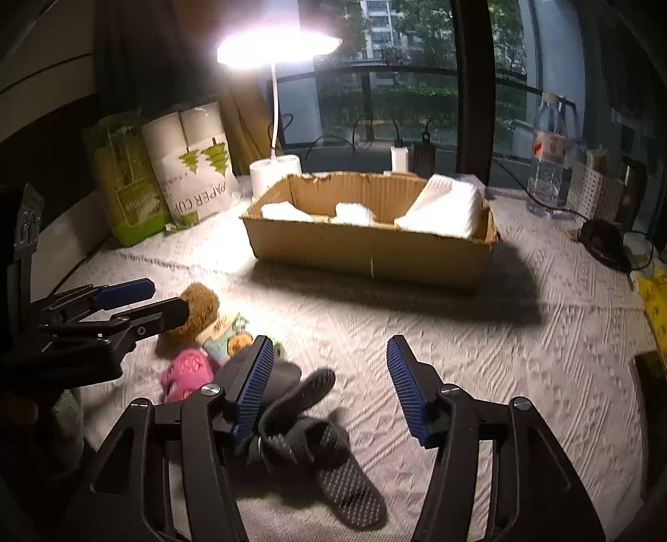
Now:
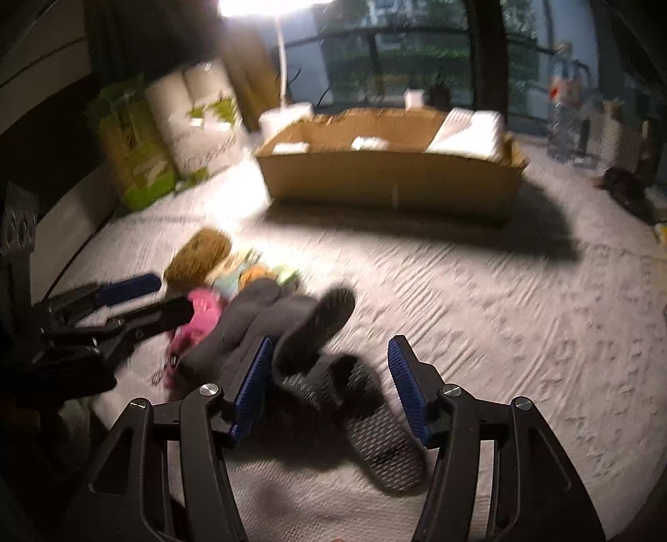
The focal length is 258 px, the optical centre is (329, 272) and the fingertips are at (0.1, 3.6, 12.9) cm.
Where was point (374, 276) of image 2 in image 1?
[348, 345]
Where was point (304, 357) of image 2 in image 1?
[284, 421]
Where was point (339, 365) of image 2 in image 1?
[312, 430]
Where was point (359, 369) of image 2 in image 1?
[330, 431]
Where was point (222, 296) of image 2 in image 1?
[212, 357]
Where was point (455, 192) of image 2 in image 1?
[429, 266]
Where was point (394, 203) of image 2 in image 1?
[371, 272]
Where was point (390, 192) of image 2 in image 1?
[368, 263]
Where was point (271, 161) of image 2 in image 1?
[258, 224]
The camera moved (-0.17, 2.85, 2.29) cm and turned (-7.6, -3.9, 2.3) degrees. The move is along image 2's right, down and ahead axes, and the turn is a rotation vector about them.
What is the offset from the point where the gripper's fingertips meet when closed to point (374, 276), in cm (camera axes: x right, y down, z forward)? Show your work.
In image 1: (348, 345)
Lens distortion: too large to triangulate
Depth by eye ≈ 18.6 cm
Right of the camera = (x - centre x) * depth / focal length = (374 - 329) * 18.6 / 258 = 3.2 cm
Down from the camera = (y - centre y) * depth / focal length = (276 - 272) * 18.6 / 258 = 0.3 cm
From the fingertips = (right, down, depth) - fingertips = (3.2, 0.3, 18.6) - (0.1, 3.6, 12.9) = (3.1, -3.3, 5.7) cm
Between the fingers? no
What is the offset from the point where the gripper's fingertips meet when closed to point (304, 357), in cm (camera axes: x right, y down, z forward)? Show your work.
In image 1: (284, 421)
Lens distortion: too large to triangulate
Depth by eye ≈ 12.1 cm
Right of the camera ≈ -1.2 cm
Down from the camera ≈ 4.2 cm
From the fingertips = (right, down, depth) - fingertips = (-1.2, 4.2, 12.1) - (0.1, 3.6, 12.9) = (-1.3, 0.6, -0.8) cm
Between the fingers? yes
